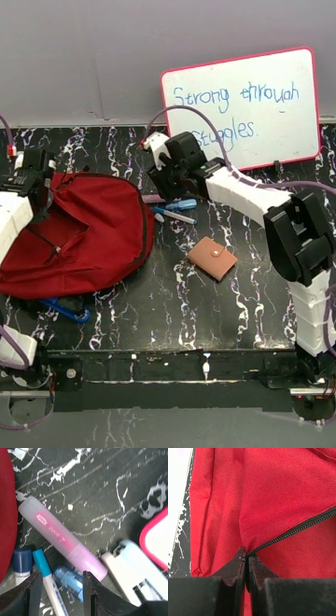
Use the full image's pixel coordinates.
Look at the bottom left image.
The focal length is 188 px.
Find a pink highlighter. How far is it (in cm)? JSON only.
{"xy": [61, 536], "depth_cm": 19.9}
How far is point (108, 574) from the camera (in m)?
0.220
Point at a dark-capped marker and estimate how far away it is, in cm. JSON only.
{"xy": [22, 562], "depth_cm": 19.5}
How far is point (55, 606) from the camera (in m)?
0.214
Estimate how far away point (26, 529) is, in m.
0.211
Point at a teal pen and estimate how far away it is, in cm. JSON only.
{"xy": [54, 596], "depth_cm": 21.2}
